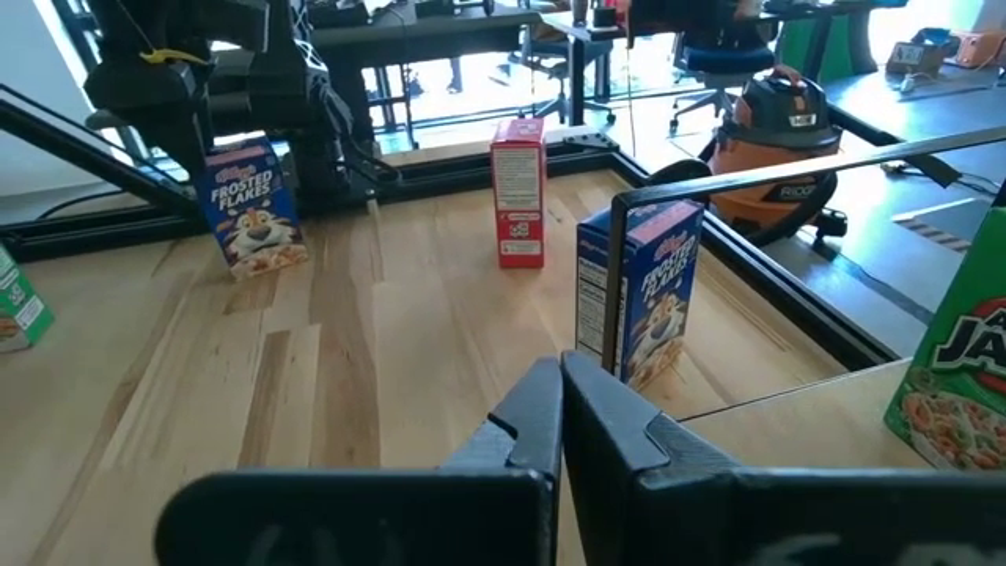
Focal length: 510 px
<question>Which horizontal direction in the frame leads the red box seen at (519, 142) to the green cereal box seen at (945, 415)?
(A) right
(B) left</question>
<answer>A</answer>
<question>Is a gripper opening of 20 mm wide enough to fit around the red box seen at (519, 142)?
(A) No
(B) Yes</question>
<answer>A</answer>
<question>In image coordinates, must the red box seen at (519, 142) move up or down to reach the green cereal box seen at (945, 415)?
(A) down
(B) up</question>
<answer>A</answer>
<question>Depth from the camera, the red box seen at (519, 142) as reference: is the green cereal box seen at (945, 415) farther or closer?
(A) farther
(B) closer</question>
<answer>B</answer>
